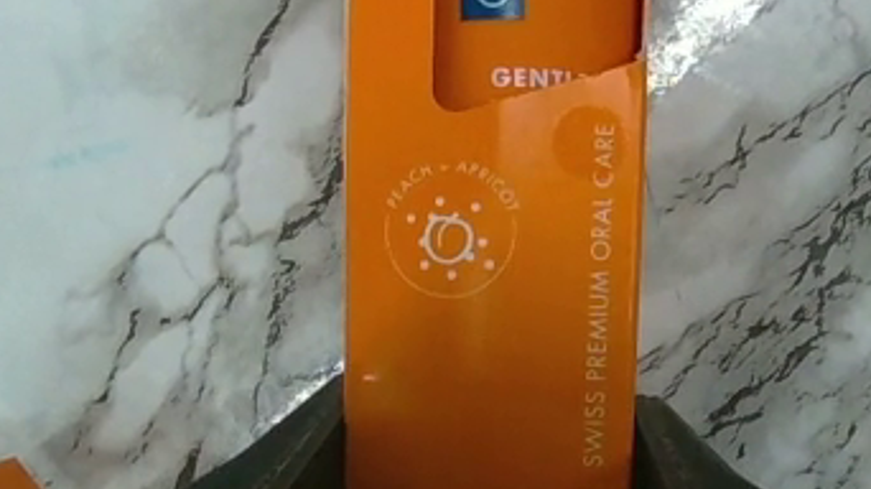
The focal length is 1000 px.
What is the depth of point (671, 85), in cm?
15.1
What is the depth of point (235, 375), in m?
0.158
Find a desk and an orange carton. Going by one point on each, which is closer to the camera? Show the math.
Desk: at (26, 52), depth ≈ 15.8 cm
Orange carton: at (497, 128), depth ≈ 11.9 cm
Comparison: 11.9 < 15.8
Answer: orange carton
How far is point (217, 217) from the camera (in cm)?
15.7
